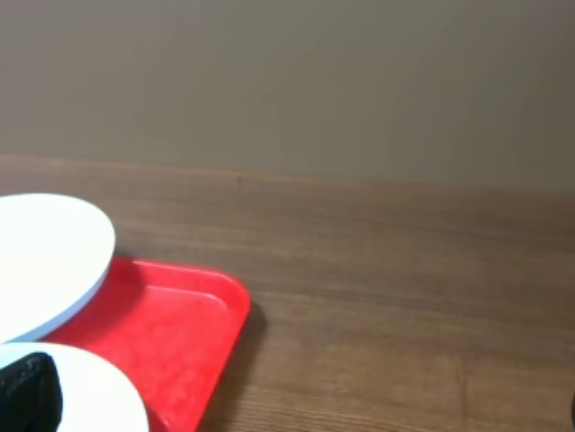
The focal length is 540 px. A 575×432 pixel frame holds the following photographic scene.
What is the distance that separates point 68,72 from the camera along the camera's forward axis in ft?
2.046

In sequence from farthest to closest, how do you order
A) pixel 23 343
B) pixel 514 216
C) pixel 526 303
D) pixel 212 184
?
pixel 212 184
pixel 514 216
pixel 526 303
pixel 23 343

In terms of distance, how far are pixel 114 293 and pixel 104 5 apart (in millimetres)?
332

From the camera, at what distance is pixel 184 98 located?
2.009 feet

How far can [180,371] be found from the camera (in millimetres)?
355

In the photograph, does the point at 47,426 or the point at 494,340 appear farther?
the point at 494,340

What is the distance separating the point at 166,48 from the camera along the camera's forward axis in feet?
1.931

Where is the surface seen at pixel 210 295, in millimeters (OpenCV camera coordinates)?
(-58, 60, 421)

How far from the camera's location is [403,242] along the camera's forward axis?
0.499 meters

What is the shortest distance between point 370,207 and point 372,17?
7.70 inches

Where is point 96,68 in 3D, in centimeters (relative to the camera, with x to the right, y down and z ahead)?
(-21.8, -16.9, 61.6)

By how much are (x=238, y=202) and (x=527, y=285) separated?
29.2 cm

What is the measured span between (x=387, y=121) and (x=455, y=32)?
116mm

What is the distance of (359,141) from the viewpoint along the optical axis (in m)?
0.598

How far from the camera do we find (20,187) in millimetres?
604

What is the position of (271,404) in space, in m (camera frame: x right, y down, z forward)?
(-0.009, 0.114, 0.332)

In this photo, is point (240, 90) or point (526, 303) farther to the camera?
point (240, 90)

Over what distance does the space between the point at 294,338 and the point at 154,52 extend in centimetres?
37.2

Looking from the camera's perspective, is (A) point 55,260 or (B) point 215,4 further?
(B) point 215,4

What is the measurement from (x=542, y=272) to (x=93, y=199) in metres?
0.448

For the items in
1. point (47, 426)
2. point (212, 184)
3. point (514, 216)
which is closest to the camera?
point (47, 426)

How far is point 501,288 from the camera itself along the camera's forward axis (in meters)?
0.433

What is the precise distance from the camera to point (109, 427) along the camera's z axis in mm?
301
